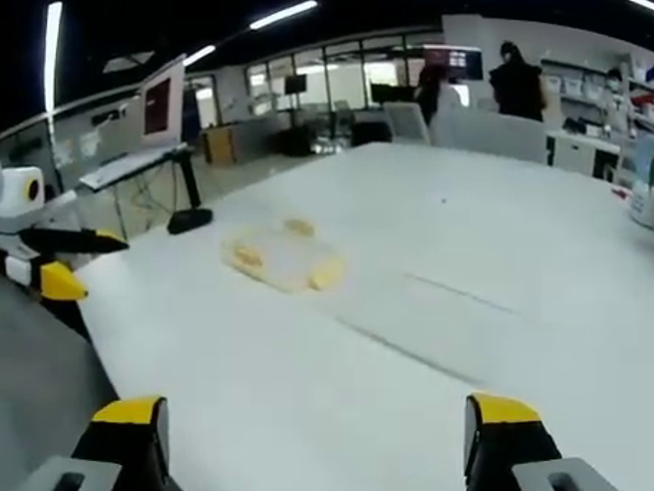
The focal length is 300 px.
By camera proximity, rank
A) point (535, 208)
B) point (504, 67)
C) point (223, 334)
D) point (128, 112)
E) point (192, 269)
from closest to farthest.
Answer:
point (223, 334) → point (192, 269) → point (535, 208) → point (504, 67) → point (128, 112)

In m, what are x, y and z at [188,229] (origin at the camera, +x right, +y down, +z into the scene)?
(-0.272, -0.033, 0.553)

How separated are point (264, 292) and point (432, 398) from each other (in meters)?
0.226

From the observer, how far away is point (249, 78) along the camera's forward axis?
5.136 meters

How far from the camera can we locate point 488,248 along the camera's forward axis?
1.280 feet

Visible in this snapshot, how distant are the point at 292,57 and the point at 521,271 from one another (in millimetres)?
5898

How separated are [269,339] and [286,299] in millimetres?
64

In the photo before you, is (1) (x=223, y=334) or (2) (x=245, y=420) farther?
(1) (x=223, y=334)

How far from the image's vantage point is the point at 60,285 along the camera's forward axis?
183 millimetres

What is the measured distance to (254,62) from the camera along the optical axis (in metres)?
5.019

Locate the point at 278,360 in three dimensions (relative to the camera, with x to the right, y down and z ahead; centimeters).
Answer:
(-4.3, 10.3, 25.6)

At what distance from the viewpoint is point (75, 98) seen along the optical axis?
341.6 cm

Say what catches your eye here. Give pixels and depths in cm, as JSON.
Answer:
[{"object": "container", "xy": [282, 256], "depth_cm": 41.9}]

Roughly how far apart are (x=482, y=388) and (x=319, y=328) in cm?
16.3

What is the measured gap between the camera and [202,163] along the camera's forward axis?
4691 mm

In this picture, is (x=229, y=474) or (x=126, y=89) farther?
(x=126, y=89)

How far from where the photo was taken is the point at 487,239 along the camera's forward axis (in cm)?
41.3

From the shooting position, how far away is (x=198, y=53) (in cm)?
420.4
